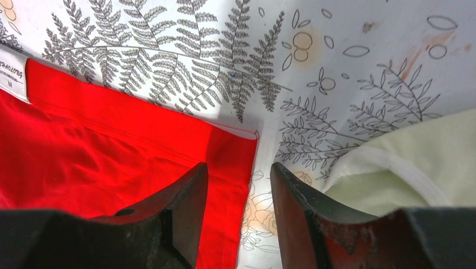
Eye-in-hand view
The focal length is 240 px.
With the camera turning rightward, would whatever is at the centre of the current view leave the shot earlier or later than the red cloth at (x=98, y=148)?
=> Later.
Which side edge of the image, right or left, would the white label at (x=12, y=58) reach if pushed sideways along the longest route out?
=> Right.
